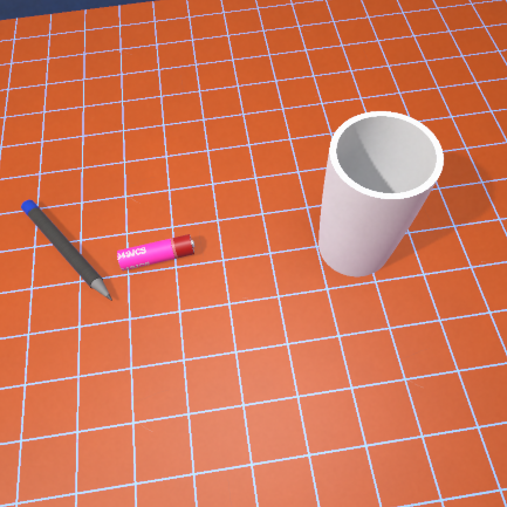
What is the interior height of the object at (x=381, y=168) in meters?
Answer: About 0.089 metres.
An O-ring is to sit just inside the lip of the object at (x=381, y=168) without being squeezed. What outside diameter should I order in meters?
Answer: About 0.050 metres.
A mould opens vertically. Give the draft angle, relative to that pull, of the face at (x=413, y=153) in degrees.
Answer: About 1°.
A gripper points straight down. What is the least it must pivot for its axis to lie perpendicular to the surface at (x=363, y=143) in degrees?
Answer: About 89°.
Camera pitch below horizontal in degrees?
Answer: About 62°.
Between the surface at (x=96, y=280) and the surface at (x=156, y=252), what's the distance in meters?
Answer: About 0.043 metres.
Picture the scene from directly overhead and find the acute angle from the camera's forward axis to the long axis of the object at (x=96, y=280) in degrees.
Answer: About 41°.
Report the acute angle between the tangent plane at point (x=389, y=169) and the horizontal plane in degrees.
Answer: About 88°.
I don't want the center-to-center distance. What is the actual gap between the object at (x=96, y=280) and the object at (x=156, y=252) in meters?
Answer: About 0.014 metres.
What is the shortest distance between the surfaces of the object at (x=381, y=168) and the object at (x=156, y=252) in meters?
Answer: About 0.085 metres.
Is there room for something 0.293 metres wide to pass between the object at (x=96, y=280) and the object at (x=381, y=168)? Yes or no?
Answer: No.
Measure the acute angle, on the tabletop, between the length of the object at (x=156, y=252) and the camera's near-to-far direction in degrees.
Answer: About 79°.
